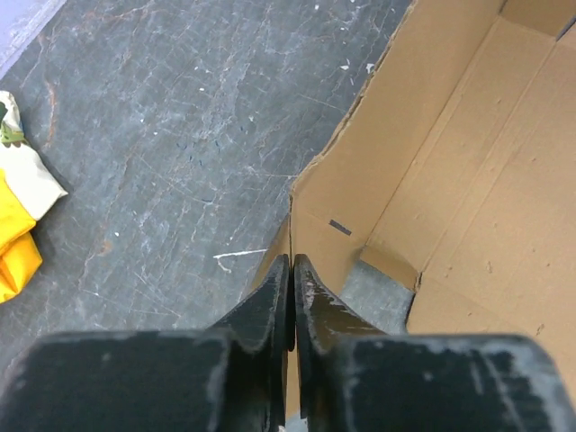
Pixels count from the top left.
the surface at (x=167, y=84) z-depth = 399 millimeters
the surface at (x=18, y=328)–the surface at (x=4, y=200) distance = 162 millimeters
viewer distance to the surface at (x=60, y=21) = 432 millimeters
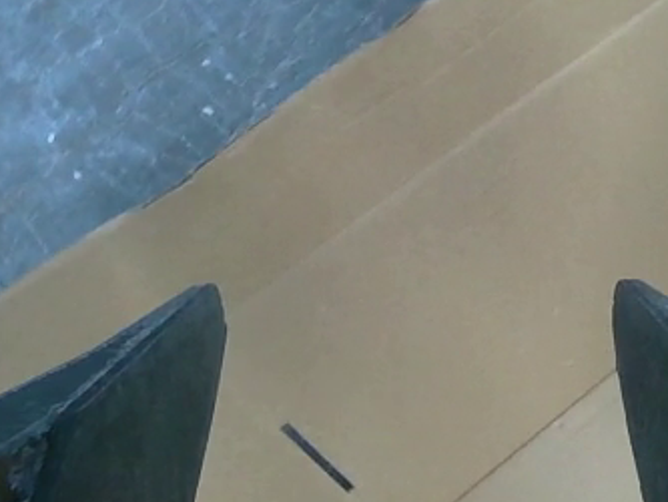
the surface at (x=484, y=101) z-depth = 257 millimeters
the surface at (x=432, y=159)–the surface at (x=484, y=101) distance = 26 millimeters
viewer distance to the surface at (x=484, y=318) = 322 millimeters
